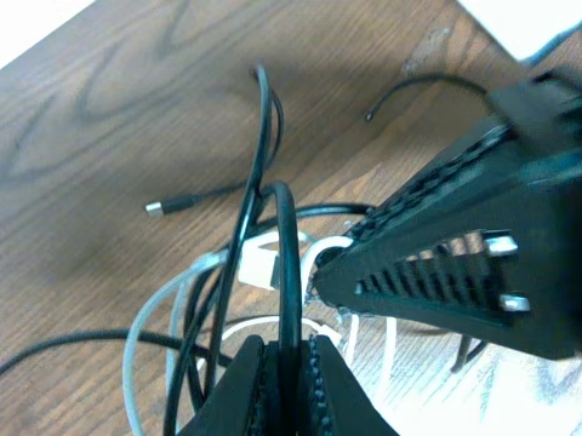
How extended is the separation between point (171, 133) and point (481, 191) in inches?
12.77

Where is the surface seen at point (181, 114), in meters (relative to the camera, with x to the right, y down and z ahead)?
(-0.106, -0.100, 0.381)

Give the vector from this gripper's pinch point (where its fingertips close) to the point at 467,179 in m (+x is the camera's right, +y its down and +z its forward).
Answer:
(0.052, -0.045, 0.019)

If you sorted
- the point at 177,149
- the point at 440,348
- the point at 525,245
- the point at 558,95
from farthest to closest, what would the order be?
the point at 177,149 > the point at 440,348 > the point at 558,95 > the point at 525,245

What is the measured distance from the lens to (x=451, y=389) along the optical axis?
31.6cm

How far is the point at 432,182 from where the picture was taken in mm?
129

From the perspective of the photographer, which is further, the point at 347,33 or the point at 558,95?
the point at 347,33

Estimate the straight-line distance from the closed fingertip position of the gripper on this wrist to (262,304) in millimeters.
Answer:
238

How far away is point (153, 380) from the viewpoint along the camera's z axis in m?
0.307

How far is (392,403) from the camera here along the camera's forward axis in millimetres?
311

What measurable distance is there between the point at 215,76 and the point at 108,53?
0.371 ft

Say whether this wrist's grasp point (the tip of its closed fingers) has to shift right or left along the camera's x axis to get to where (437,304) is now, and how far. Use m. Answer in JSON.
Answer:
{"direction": "right", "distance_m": 0.051}

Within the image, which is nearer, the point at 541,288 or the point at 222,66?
the point at 541,288

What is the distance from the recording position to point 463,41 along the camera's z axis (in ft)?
1.394

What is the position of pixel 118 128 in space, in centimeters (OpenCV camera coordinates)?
(-16.4, -8.5, 37.3)

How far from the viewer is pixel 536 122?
0.372ft

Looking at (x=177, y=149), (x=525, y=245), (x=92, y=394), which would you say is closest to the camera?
(x=525, y=245)

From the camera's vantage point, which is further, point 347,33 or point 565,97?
point 347,33

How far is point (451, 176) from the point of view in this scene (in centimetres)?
12.3

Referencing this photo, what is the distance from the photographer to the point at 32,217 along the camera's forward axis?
0.342 m

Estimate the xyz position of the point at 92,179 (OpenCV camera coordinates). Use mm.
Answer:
(-180, -35, 356)

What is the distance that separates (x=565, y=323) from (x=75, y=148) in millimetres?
389

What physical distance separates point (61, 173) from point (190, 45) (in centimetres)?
18.2

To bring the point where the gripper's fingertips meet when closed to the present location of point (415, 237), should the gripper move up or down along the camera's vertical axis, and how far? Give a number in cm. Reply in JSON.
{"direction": "up", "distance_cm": 2.8}

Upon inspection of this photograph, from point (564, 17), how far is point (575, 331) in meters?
0.423

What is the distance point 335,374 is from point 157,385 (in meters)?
0.278

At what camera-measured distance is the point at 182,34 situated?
1.345ft
